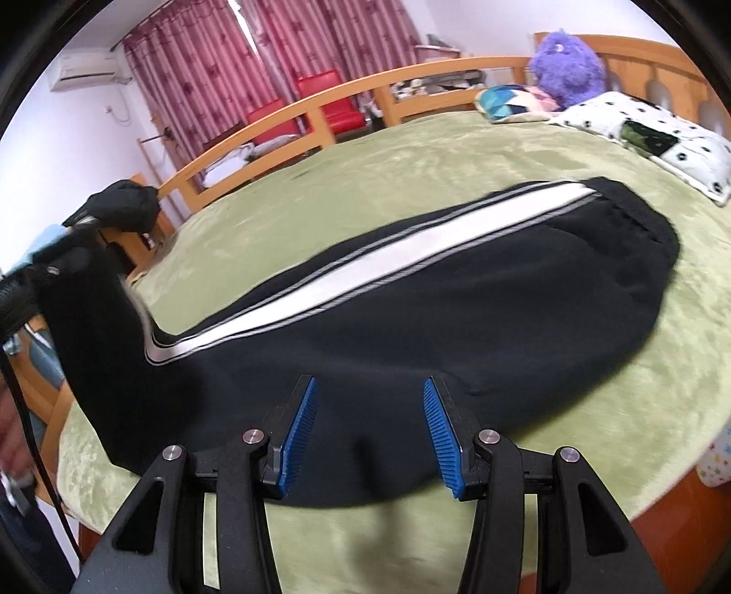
Query: What's the straight distance from the spot at pixel (491, 198) over to the spot at pixel (318, 456), in centimetres?
Result: Close to 29.8 centimetres.
Query: Between the spot at pixel (219, 121) and the spot at pixel (392, 115), how far is it, in centimetres?
Result: About 177.3 centimetres.
Query: depth from camera for the spot at pixel (318, 456)
Use centimetres.
Result: 18.0 centimetres.
